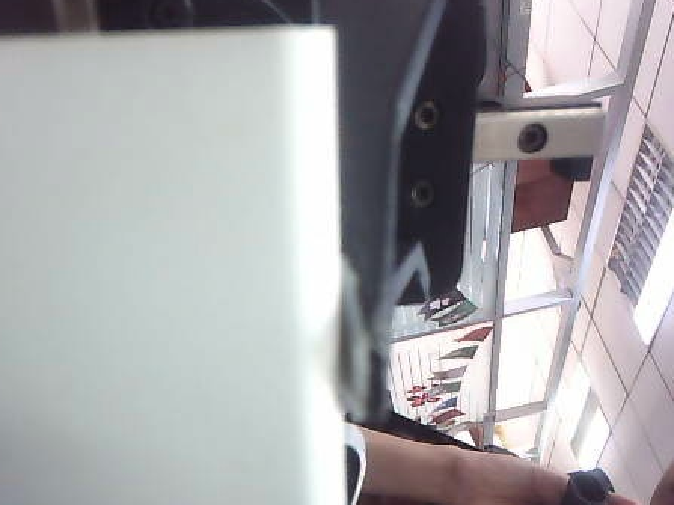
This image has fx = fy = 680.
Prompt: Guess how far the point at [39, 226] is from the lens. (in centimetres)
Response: around 7.5 cm

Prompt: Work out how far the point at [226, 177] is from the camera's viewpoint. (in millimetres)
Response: around 75 mm

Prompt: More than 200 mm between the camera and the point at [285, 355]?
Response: nope

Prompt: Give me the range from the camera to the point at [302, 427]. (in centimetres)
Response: around 8.4 cm

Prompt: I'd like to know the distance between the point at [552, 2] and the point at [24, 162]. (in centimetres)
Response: around 328.9 cm

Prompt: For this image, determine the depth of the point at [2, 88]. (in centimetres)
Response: around 7.1 cm

